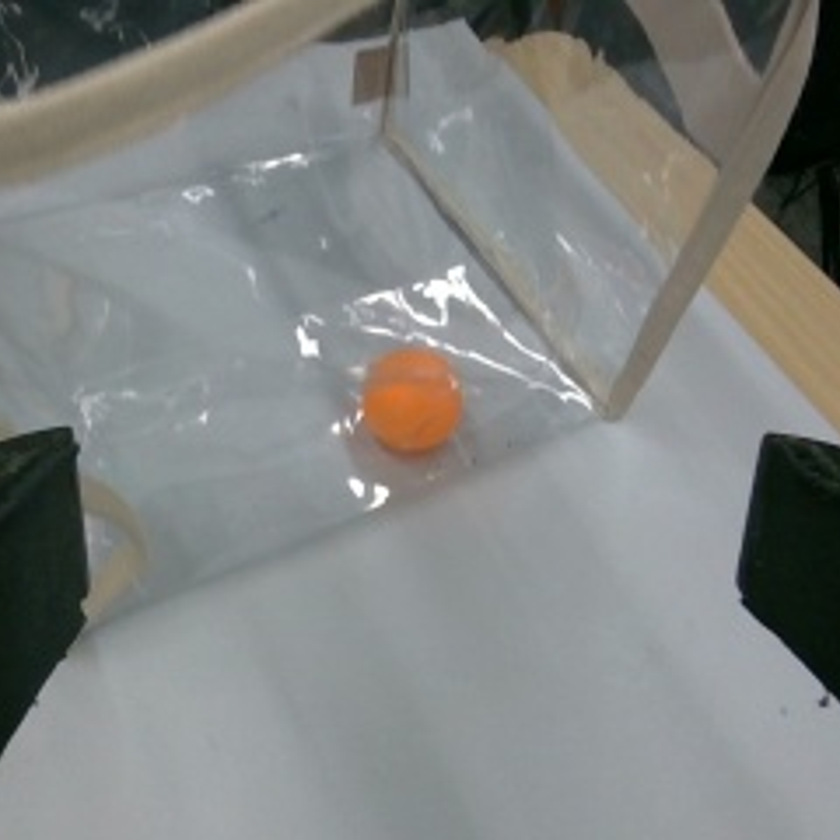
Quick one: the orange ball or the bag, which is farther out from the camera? bag
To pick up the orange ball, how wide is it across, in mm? 38
